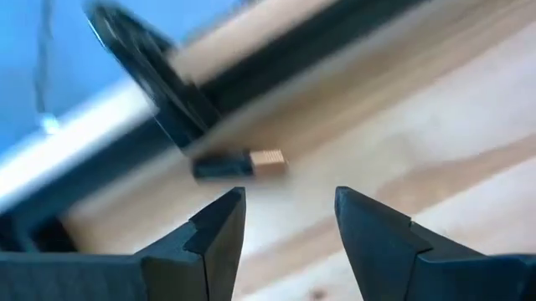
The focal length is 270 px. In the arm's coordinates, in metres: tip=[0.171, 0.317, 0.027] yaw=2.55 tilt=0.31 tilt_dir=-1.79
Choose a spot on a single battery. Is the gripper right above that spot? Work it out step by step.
Single battery: at (240, 164)
Going straight down, the gripper lands at: (296, 185)
Error right in the image ≈ -0.028 m
Error up in the image ≈ 0.013 m
Image right, in the arm's axes = (cos(yaw), sin(yaw)) = (cos(2.55), sin(2.55)) = (-0.830, 0.558)
Image up, in the arm's axes = (-sin(yaw), cos(yaw)) = (-0.558, -0.830)
Move = error right × image right + error up × image up = -0.028 × (-0.830, 0.558) + 0.013 × (-0.558, -0.830) = (0.016, -0.026) m
New position = tip + move = (0.171, 0.317) + (0.016, -0.026) = (0.187, 0.291) m
Length of the move = √(0.016² + (-0.026)²) = 0.031 m
Lined up (within 0.02 m)? 0.031 ≥ 0.02, so no
